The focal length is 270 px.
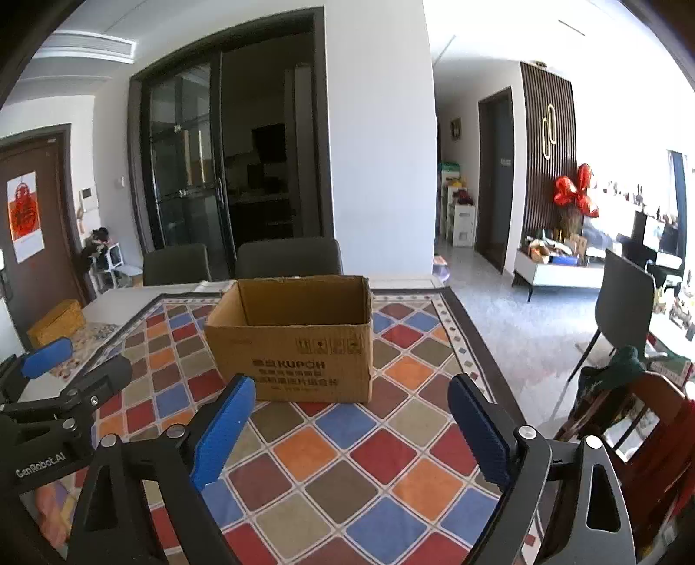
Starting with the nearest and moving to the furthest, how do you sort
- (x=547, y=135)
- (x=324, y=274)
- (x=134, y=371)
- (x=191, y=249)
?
(x=134, y=371), (x=324, y=274), (x=191, y=249), (x=547, y=135)

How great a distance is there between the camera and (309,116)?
132.4 centimetres

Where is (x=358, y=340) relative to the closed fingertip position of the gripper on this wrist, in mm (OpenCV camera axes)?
(7, 14, 195)

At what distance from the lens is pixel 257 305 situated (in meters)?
0.466

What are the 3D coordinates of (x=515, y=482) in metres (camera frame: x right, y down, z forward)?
(0.044, 0.049, 0.049)

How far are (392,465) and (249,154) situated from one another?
186.6 centimetres

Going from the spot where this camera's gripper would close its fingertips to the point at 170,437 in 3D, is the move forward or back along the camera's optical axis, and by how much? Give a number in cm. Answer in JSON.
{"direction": "back", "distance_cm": 6.5}

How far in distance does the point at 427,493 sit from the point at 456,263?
3.024 meters

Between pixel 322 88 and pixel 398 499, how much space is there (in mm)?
1645

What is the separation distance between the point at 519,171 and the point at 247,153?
2.367 metres

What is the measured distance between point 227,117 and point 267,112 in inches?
11.01

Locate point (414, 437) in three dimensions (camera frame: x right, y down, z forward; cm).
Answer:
(8.7, 18.9, 32.5)

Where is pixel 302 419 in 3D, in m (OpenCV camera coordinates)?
(-0.072, 0.176, 0.363)

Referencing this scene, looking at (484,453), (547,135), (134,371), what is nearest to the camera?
(484,453)

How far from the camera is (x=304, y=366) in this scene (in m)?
0.347

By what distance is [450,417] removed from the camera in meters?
0.350

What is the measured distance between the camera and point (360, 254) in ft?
5.153

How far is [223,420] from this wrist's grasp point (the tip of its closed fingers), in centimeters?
6.7

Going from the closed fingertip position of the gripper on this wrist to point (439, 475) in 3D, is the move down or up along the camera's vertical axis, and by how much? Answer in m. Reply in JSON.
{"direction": "down", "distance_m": 0.182}

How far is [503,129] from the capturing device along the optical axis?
2.171 metres

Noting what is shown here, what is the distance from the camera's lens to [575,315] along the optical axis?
70.72 inches

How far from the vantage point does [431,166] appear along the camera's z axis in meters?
1.311

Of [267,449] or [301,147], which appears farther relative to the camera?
[301,147]

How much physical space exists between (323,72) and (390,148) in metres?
0.594

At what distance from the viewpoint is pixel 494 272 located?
269.7cm

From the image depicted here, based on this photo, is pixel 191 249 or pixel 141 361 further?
pixel 191 249
